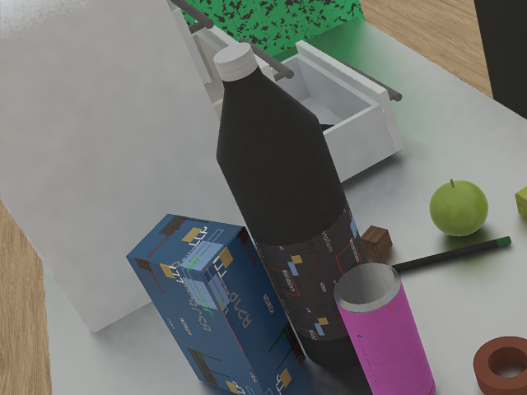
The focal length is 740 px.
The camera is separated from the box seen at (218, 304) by 60 cm.
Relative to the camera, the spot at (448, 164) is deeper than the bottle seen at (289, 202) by 30 cm.
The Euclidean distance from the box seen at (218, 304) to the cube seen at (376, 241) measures 24 cm.
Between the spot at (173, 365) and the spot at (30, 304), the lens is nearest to the spot at (173, 365).
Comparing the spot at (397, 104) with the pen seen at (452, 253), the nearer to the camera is the pen seen at (452, 253).
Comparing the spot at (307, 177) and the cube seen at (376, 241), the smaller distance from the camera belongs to the spot at (307, 177).
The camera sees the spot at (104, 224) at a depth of 80 cm.
